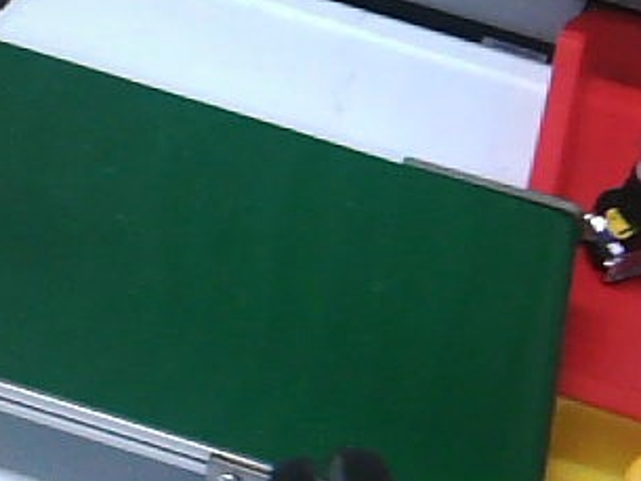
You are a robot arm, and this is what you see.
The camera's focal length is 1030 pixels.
Input: Depth of the surface at (339,284) from the viewer?
1: 606 millimetres
2: 385 millimetres
3: 245 millimetres
Output: 2
Input: Determine whether the surface at (196,379) is positioned at a distance of less than 510 millimetres from the camera.
1: No
2: Yes
Output: 2
Input: I need to know: is the surface at (213,202) nearer the camera than the surface at (89,19) is?
1: No
2: Yes
Output: 2
Input: What's the distance to the surface at (480,314) from the camera position?
1: 191 millimetres
2: 385 millimetres
3: 95 millimetres
4: 778 millimetres
Output: 2
Input: Work out how far the surface at (583,154) is from the camera's viewpoint.
1: 539 millimetres
2: 907 millimetres
Output: 1
